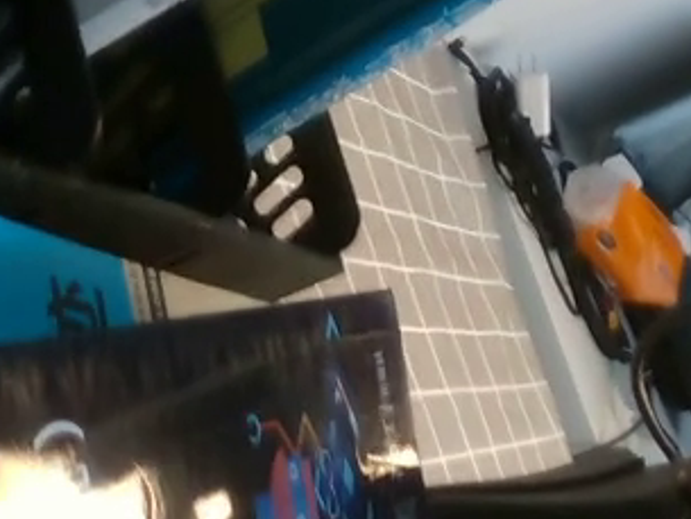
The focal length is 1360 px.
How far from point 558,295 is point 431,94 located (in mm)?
191

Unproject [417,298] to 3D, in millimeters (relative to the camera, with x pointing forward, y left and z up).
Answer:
(781, -41, -22)

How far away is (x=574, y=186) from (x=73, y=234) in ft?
2.664

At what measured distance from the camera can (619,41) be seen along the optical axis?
1235 mm

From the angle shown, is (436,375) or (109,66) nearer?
(109,66)

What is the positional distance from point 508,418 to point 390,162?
0.564 ft

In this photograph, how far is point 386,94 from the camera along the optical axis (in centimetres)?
87.1

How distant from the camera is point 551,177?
42.30 inches

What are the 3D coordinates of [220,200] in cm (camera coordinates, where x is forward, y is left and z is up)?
(40.4, 3.7, 1.7)

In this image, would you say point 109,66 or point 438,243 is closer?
point 109,66

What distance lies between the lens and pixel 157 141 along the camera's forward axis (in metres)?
0.408

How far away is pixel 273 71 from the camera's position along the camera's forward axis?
1.300 ft

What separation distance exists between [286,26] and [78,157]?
0.086 m

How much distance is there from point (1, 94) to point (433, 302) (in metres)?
0.484

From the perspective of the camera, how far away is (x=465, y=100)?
104.5 centimetres

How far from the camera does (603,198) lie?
3.602 feet

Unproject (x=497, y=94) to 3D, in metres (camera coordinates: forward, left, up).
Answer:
(1.050, -0.113, 0.123)

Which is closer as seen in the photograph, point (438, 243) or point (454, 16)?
point (454, 16)

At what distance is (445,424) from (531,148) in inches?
14.33

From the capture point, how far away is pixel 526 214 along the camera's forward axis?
1.046 metres

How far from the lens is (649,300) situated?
3.757 ft
